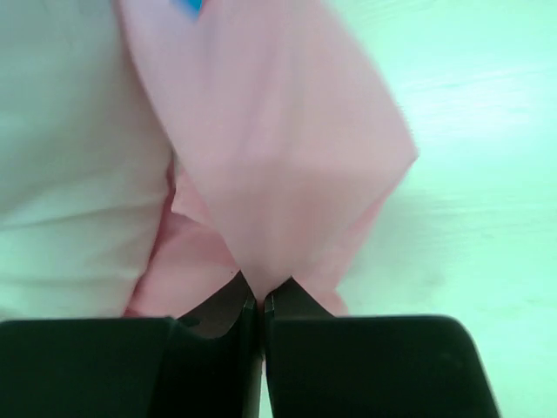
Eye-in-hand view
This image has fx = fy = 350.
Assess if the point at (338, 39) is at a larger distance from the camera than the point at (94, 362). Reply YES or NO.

YES

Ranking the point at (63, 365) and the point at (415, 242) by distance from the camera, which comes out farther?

The point at (415, 242)

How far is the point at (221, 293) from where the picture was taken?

9.5 centimetres

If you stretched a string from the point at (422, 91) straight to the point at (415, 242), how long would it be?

11.2 centimetres

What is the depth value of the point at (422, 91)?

24.7 centimetres

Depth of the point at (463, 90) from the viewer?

23.9 centimetres

